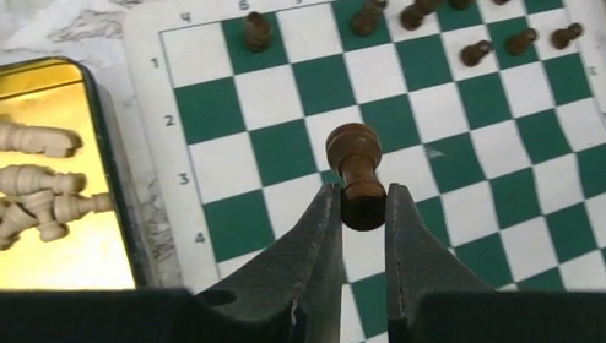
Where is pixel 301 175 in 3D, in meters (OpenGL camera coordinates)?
(0.000, -0.002, -0.347)

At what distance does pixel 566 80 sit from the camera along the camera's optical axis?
1.234 ft

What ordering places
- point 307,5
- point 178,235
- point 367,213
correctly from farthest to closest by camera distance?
1. point 307,5
2. point 178,235
3. point 367,213

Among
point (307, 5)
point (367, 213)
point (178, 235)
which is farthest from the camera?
point (307, 5)

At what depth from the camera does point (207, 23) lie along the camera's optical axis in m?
0.350

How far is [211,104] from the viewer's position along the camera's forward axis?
1.134ft

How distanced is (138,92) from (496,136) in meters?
0.240

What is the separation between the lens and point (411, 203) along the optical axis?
0.123 meters

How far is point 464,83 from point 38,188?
27.0cm

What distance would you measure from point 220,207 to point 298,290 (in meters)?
0.265

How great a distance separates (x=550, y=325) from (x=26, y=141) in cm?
32.7

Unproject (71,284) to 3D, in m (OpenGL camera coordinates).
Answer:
(-0.126, -0.062, -0.326)

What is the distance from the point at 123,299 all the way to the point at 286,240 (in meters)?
0.067

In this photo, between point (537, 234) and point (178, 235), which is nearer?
point (178, 235)

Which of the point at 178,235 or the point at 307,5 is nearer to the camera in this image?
the point at 178,235

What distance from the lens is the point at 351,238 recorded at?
348 mm

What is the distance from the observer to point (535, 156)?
1.204 ft

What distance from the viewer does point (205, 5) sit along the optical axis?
1.153 feet

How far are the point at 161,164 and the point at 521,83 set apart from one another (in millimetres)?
255

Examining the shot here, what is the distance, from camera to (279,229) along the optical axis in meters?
0.343

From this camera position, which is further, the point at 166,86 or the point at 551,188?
the point at 551,188

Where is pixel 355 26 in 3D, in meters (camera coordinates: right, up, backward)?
(0.035, 0.099, -0.354)

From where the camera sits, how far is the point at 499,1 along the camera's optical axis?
0.371 m
